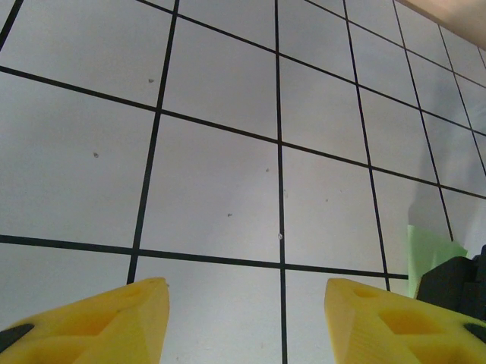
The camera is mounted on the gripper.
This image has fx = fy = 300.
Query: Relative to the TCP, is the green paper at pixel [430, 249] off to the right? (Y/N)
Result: Y
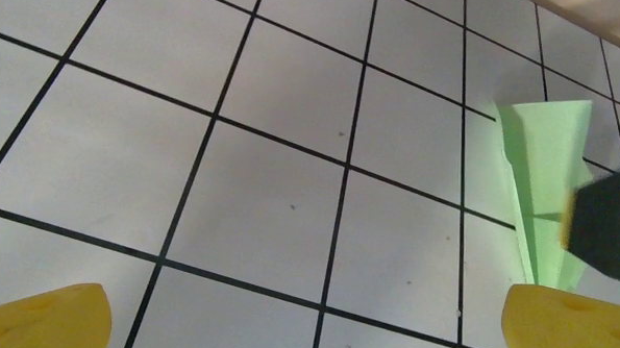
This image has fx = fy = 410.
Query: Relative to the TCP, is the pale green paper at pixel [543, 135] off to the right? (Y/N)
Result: Y
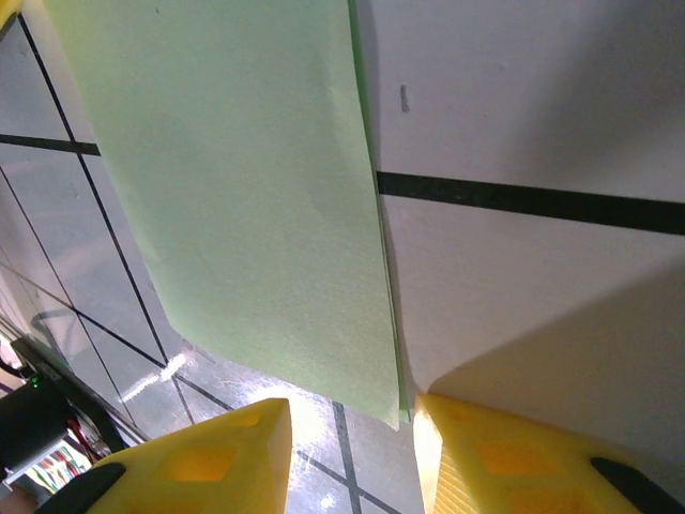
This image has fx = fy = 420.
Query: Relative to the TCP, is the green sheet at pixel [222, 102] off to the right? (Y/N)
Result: N
